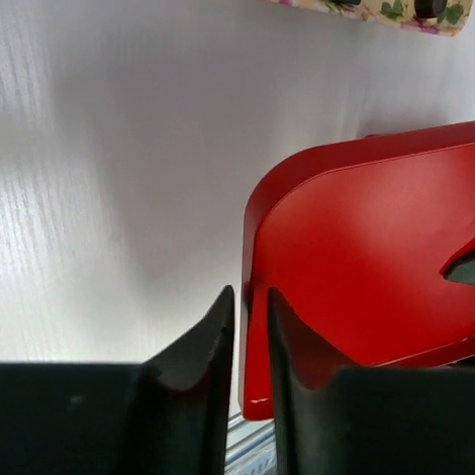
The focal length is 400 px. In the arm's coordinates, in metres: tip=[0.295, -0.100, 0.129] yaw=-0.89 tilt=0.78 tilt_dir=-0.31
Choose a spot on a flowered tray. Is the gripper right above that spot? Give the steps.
Flowered tray: at (443, 17)
Where the gripper would land: (122, 204)
Offset right in the picture ≈ 0.311 m
Offset up in the picture ≈ 0.103 m
Picture right, in the arm's axes = (cos(yaw), sin(yaw)) = (cos(-0.89), sin(-0.89)) = (0.629, -0.777)
Picture up, in the arm's axes = (-sin(yaw), cos(yaw)) = (0.777, 0.629)
Move = offset right × picture right + offset up × picture up = 0.311 × (0.629, -0.777) + 0.103 × (0.777, 0.629) = (0.276, -0.177) m
Target = tip + move = (0.295, -0.100) + (0.276, -0.177) = (0.571, -0.277) m
Distance to move = √(0.276² + (-0.177)²) = 0.328 m
Lined up (within 0.02 m)? 0.328 ≥ 0.02, so no
